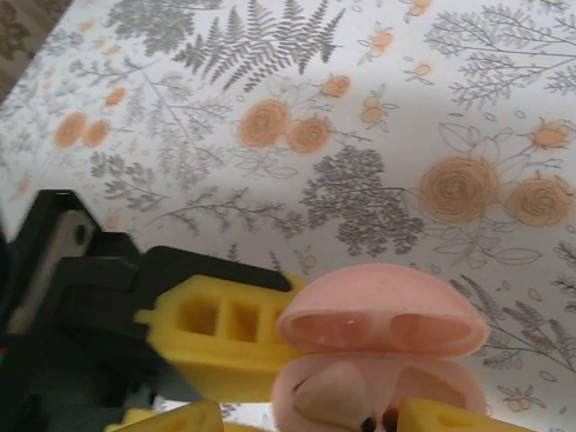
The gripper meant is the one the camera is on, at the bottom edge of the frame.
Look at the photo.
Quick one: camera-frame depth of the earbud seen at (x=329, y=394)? 10.1 cm
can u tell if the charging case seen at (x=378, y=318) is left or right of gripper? right
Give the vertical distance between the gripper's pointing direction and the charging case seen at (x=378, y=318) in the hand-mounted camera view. up: 1.5 cm
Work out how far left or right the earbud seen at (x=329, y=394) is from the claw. right: 0.4 cm
